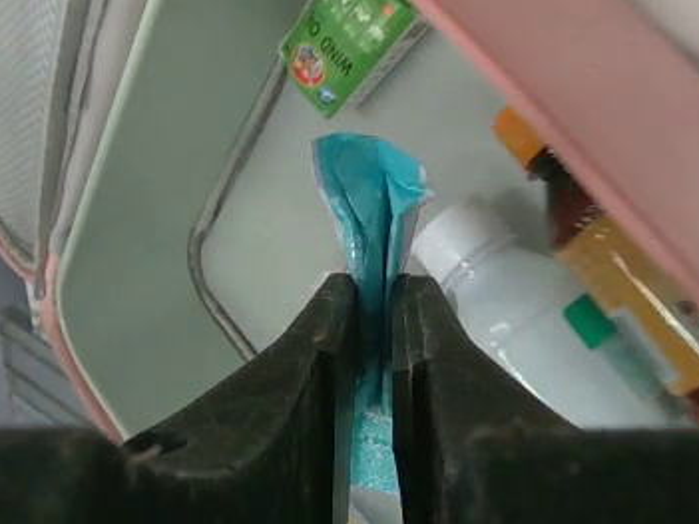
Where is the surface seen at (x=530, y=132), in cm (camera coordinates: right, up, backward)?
(4.8, 3.5, -20.5)

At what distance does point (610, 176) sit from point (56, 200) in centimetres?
23.1

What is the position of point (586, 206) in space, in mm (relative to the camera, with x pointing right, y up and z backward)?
(60, 14, -195)

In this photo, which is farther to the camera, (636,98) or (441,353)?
(636,98)

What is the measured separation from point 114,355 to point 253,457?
1.028 ft

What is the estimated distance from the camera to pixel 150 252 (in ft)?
1.206

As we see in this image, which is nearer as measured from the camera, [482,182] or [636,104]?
[636,104]

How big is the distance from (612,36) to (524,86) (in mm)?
49

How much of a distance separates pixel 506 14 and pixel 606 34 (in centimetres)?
3.4

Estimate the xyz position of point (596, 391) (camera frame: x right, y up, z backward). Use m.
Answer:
(0.069, -0.036, -0.219)

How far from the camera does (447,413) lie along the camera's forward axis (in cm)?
8.2

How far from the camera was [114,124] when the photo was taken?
270mm

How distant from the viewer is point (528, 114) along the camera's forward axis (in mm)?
157

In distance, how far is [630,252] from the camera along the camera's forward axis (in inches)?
7.44

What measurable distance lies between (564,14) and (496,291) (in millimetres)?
84

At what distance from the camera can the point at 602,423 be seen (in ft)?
0.720

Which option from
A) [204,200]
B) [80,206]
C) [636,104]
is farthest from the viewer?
[204,200]

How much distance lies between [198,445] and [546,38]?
133mm

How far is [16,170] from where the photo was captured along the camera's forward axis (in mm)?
324

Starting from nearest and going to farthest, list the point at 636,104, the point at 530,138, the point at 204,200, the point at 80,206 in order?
the point at 636,104 → the point at 530,138 → the point at 80,206 → the point at 204,200

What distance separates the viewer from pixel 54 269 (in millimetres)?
337

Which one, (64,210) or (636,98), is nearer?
(636,98)

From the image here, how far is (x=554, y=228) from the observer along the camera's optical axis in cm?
20.6
